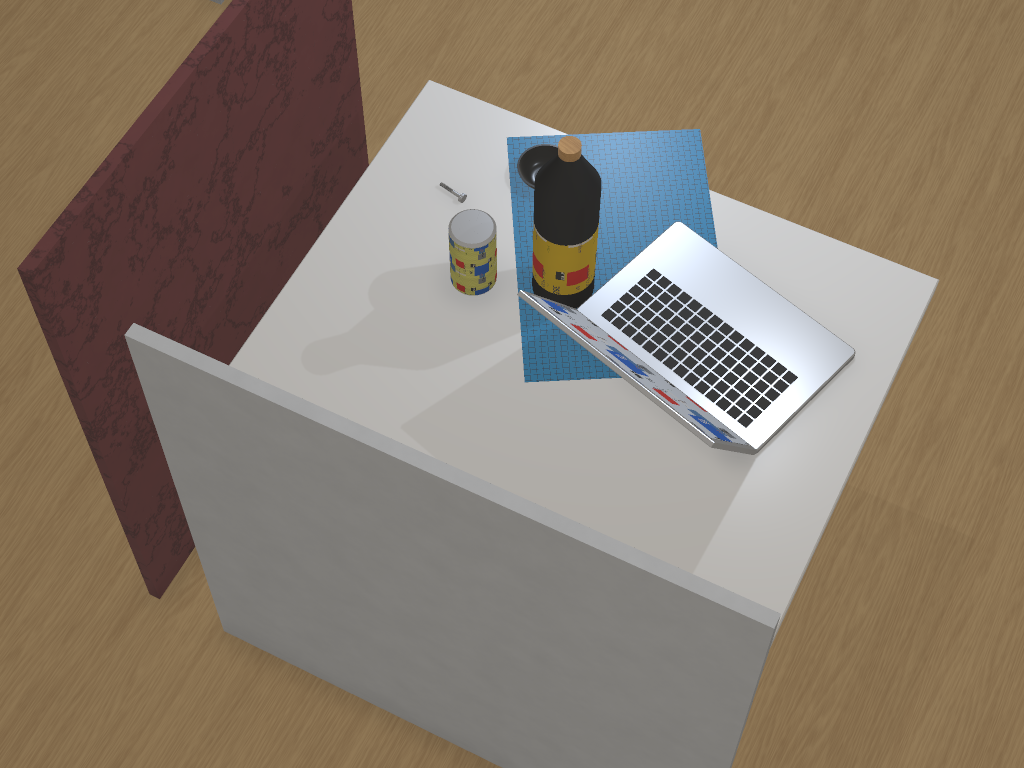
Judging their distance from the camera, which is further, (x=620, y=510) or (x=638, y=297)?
(x=638, y=297)

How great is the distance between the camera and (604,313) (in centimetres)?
245.3

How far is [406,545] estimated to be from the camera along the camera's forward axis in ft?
7.294

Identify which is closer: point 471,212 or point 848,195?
point 471,212

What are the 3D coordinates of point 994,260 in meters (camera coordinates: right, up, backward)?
(0.897, 0.230, -3.265)

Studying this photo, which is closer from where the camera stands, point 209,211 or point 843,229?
point 209,211

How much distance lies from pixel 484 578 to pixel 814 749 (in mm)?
840

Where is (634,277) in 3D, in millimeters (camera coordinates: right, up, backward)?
(173, 151, -2487)

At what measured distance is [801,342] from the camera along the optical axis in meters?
2.430

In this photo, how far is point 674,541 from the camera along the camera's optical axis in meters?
2.282

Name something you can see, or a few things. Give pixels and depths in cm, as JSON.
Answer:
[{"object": "bottle", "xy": [566, 226], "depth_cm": 230.2}]

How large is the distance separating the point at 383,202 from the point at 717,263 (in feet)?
1.624

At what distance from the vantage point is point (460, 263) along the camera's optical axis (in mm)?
2421

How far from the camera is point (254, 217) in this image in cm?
263.9

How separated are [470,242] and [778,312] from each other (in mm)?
445

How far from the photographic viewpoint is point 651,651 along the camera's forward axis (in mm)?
2124

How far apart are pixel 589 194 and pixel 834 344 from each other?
1.393ft

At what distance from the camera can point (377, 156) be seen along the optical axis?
2.616 meters
